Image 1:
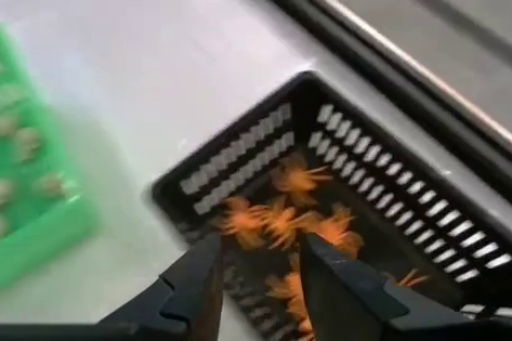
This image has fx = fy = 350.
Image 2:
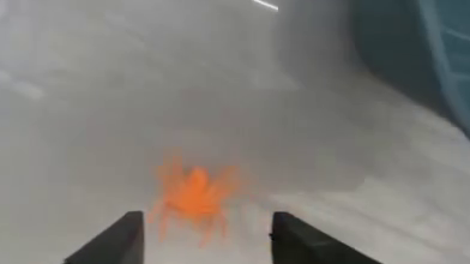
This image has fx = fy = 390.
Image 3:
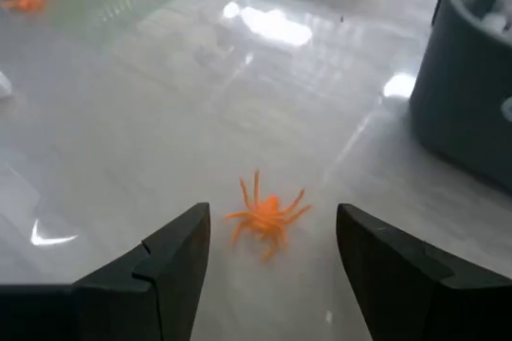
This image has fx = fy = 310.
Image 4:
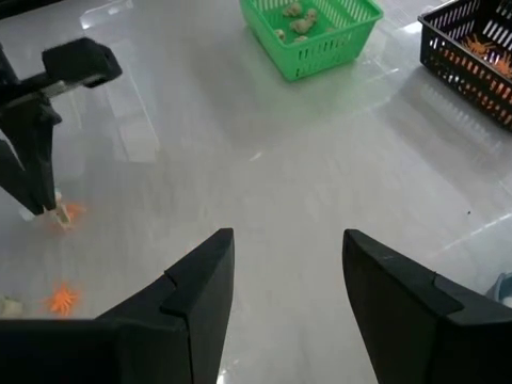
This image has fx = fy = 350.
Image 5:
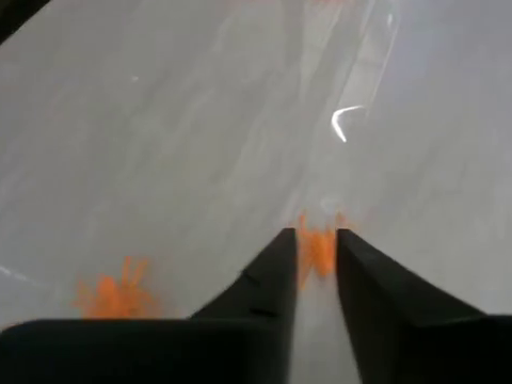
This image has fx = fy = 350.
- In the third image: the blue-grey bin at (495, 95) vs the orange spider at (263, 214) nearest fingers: the orange spider
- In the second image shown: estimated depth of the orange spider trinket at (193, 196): 13.8 centimeters
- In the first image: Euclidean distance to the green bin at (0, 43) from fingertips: 23.3 centimeters
